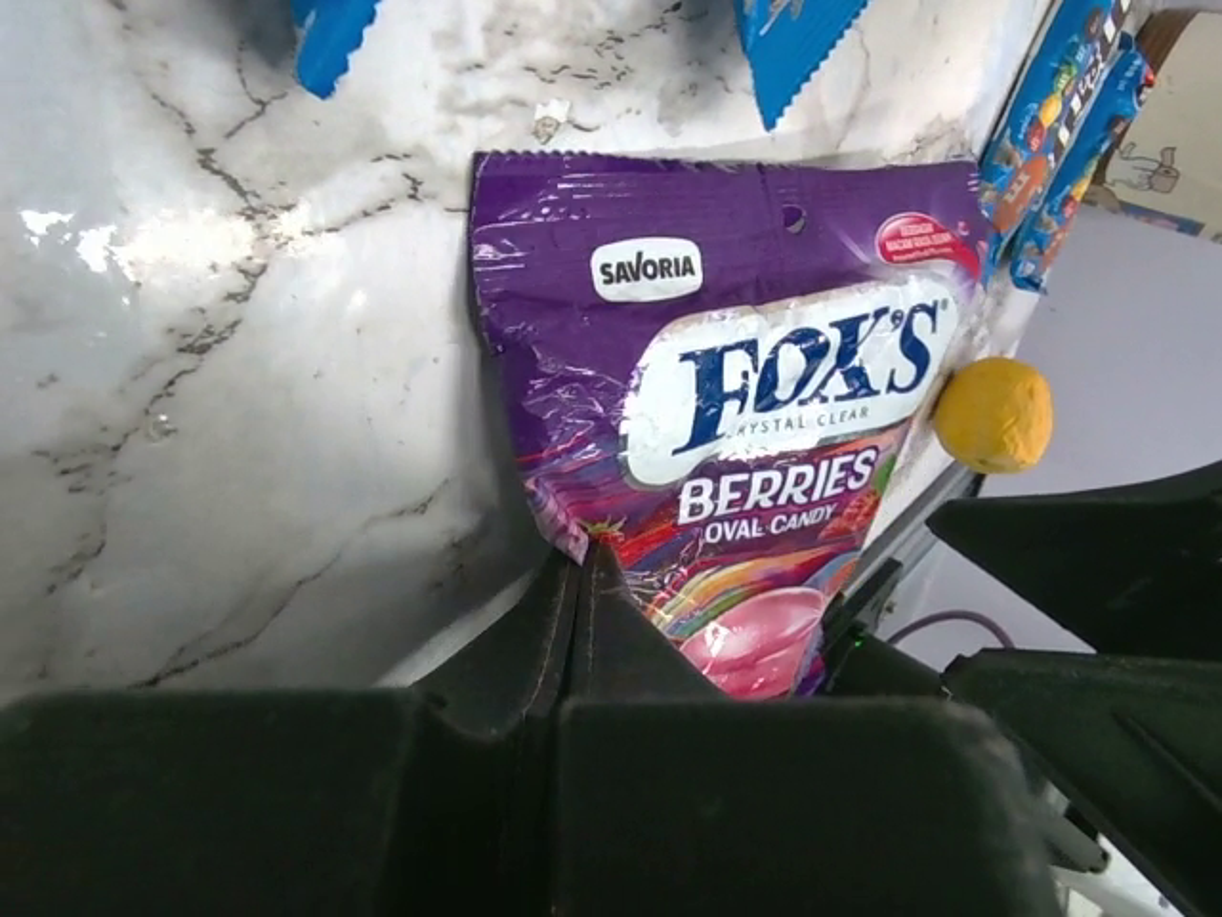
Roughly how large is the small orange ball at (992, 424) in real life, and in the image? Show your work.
True span ≈ 6.0 cm
Endpoints: (992, 358), (992, 472)
Apparent span = 472 − 358 = 114 px
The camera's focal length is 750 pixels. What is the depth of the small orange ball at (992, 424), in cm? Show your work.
Distance from the camera = focal length × true span ÷ apparent span = 750 × 6.0 ÷ 114 = 39.5 cm
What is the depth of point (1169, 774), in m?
0.172
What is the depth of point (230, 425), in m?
0.089
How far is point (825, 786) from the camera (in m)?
0.031
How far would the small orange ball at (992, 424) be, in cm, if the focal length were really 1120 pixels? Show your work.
Distance from the camera = focal length × true span ÷ apparent span = 1120 × 6.0 ÷ 114 = 58.9 cm
